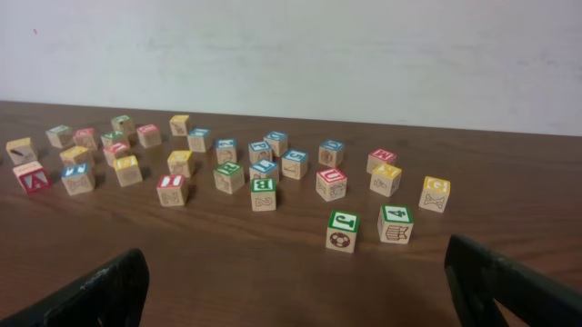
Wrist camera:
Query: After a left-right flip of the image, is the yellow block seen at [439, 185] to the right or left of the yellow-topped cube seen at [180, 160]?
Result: left
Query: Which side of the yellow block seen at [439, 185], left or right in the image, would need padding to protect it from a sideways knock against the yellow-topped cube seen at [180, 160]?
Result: left
